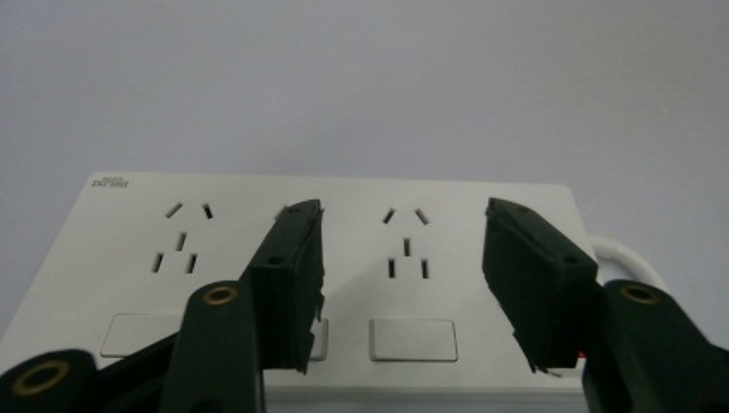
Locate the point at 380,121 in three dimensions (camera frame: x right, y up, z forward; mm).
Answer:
(10, 51, 222)

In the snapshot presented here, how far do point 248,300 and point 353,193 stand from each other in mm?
96

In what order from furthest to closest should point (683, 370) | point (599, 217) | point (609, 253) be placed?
1. point (599, 217)
2. point (609, 253)
3. point (683, 370)

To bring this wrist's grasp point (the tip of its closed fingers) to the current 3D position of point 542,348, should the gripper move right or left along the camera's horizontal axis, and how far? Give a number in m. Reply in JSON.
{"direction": "right", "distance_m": 0.027}

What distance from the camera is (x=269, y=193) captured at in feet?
0.52

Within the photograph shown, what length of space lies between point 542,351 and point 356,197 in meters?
0.10

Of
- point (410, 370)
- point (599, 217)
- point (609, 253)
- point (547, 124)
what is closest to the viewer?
point (410, 370)

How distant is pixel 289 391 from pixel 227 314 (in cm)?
6.8

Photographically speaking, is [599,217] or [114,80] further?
[114,80]

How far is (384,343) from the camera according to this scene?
12.8 centimetres

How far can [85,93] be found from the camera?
227 mm

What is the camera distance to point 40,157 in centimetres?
20.0

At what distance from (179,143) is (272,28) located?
117mm

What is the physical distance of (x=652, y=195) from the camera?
0.20m

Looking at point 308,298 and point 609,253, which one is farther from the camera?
point 609,253

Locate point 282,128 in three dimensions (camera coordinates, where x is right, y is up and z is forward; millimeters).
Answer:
(-48, 46, 217)

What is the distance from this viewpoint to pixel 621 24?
0.29 m

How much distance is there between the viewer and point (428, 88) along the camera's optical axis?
239 millimetres

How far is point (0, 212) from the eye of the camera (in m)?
0.18

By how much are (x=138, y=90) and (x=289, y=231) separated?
0.20 metres

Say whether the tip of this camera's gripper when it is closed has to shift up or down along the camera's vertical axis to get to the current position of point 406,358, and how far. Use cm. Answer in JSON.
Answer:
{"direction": "down", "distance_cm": 4.4}

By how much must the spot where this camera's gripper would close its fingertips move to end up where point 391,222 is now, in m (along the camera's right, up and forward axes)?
(0.001, 0.001, 0.041)

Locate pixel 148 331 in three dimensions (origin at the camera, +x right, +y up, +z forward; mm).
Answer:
(-74, -42, 126)

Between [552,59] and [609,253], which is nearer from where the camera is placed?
[609,253]

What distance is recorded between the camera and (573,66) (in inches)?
10.13

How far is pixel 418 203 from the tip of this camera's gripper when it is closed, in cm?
5.0

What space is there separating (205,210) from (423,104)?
0.473 ft
